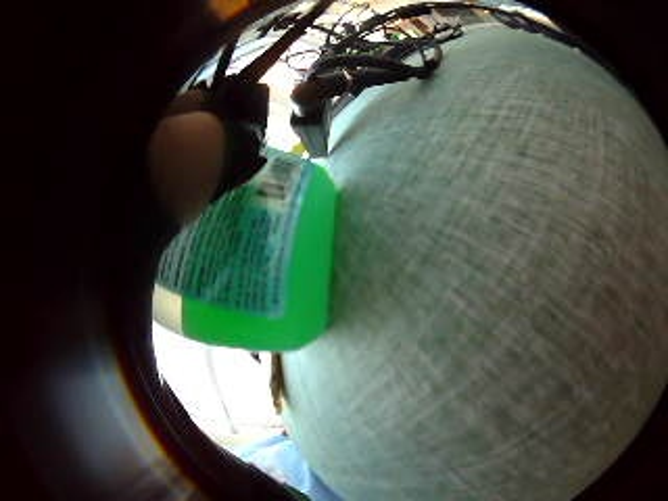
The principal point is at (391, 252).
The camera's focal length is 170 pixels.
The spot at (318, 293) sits 70 mm from the camera.
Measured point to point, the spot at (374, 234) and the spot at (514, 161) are 50 mm apart.
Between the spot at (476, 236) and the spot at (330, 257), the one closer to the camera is the spot at (476, 236).
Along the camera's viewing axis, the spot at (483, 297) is 32 mm out.
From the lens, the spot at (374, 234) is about 61 mm away.
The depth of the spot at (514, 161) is 31 mm.
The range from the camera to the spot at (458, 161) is 43 mm.
